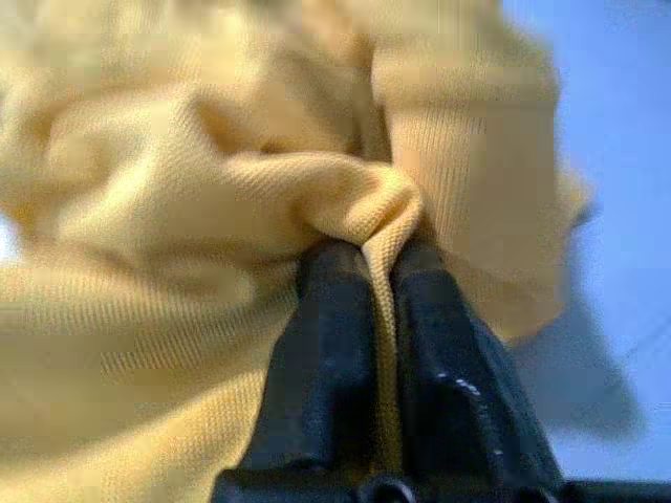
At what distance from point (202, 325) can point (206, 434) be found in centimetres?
2.0

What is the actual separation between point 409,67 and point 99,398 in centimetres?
9.1

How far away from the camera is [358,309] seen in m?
0.07

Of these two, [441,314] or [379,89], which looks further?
[379,89]

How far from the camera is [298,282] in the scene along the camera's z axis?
0.287 ft

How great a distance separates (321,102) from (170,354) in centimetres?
6.2

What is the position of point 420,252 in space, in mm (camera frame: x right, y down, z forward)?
(16, 1, 80)

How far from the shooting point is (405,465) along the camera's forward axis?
64 mm

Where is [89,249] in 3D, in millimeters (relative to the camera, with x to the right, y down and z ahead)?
(-48, 0, 84)

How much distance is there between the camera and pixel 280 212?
8.3 cm

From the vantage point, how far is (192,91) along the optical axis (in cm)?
8.4

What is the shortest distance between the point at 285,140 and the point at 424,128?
0.097ft

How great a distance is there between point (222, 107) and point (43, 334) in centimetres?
5.5

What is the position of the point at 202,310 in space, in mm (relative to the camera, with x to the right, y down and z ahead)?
(-26, 12, 84)

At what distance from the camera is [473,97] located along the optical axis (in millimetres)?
87

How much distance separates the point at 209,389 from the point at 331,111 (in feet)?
0.22

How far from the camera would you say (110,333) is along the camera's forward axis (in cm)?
8.0

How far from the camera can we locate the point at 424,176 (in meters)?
0.09

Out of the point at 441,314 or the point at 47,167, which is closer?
the point at 441,314

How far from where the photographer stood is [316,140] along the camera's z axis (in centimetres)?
9.7
